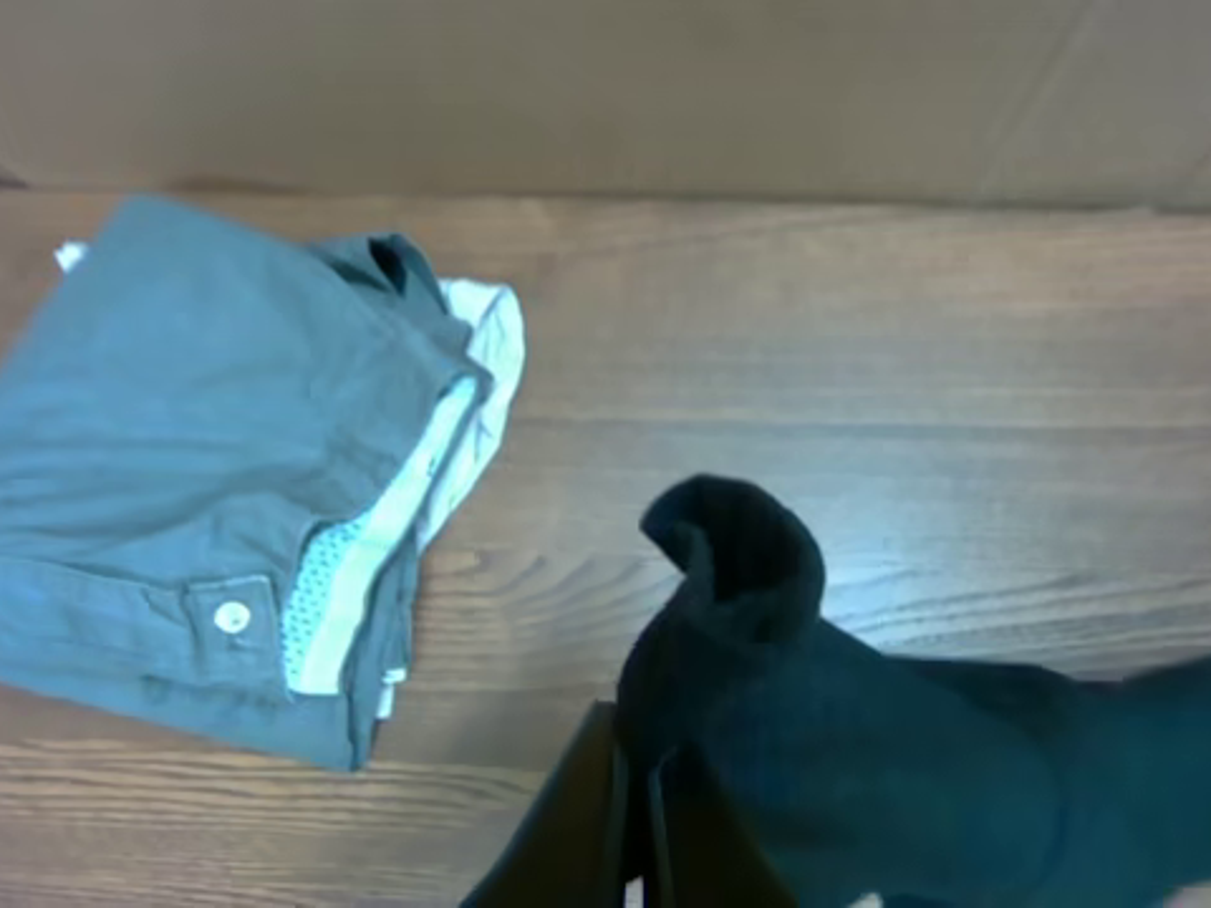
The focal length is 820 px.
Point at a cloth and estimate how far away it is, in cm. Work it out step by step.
Pixel: (193, 424)
Edge pixels: (101, 707), (248, 230)
Apparent size = √((248 − 101)² + (707 − 230)²) = 499 px
True size ≈ 26.6 cm
Depth = focal length × true size / apparent size = 820 × 26.6 / 499 = 43.7 cm
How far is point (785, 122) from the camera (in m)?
0.496
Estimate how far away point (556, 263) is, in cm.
56.1
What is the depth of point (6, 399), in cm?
43.1
